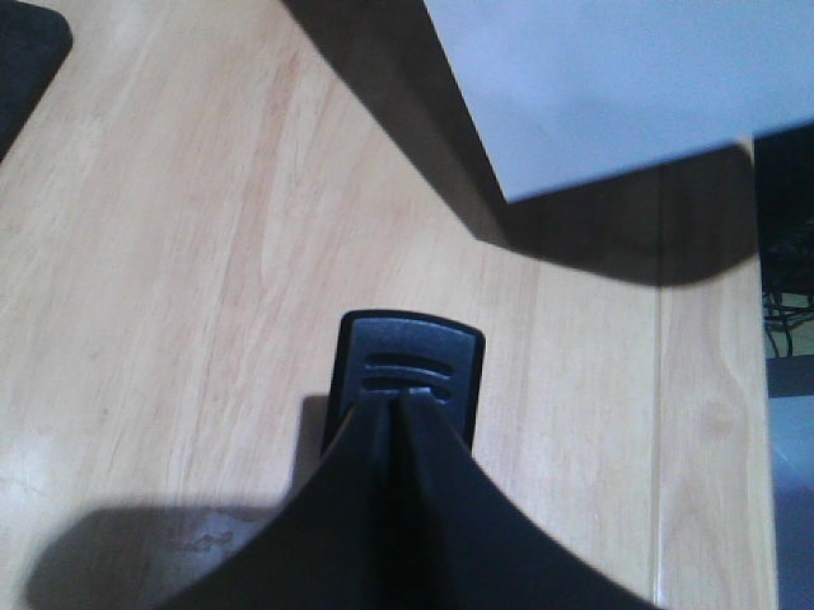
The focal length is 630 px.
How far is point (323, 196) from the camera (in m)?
0.242
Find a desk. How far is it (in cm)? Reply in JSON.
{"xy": [192, 254], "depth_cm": 22.9}
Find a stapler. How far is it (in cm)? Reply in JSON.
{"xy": [410, 362], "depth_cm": 12.5}
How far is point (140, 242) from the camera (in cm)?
23.0
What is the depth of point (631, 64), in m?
0.175
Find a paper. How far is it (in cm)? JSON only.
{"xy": [611, 89], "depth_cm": 18.4}
